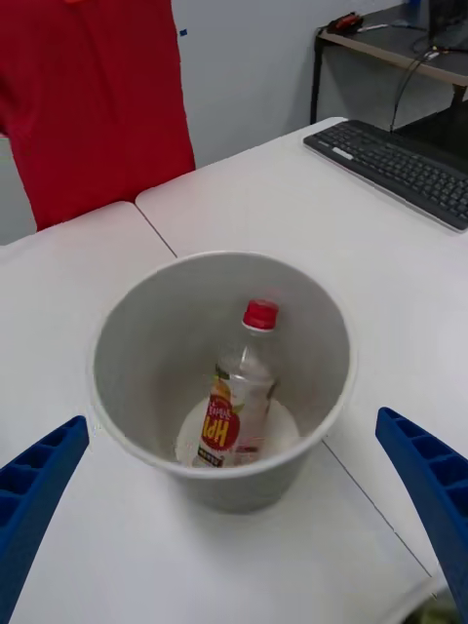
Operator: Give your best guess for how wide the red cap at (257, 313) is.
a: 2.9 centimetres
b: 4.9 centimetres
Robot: a
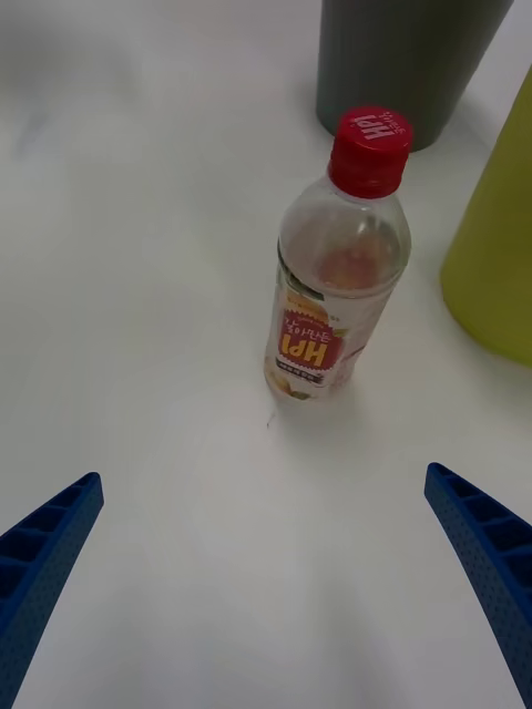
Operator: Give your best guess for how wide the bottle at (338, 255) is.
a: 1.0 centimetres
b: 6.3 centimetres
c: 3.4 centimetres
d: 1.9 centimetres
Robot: b
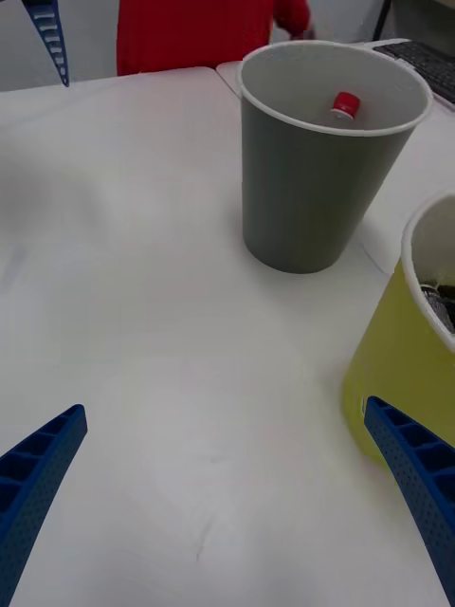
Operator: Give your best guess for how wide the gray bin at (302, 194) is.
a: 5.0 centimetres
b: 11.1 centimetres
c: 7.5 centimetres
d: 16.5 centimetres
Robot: d
